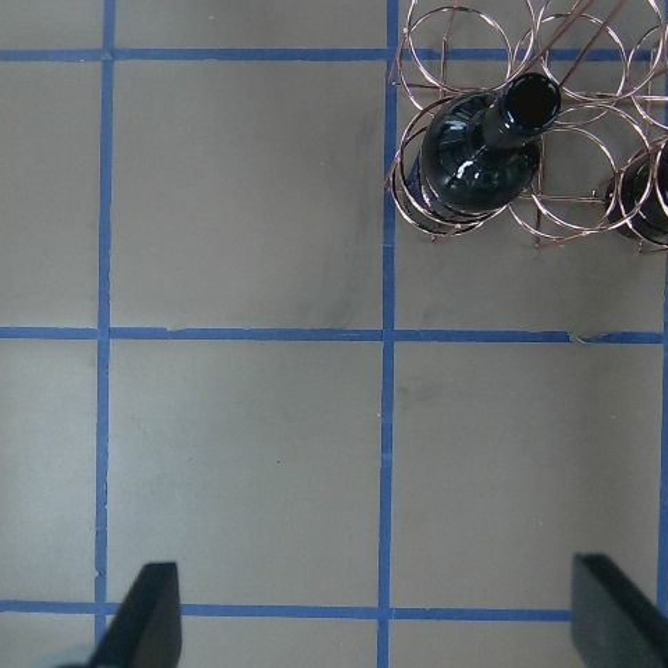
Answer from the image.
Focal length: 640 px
### How far would my fingertips travel in a straight line to get to the bottle located at (476, 163)?
approximately 26.5 centimeters

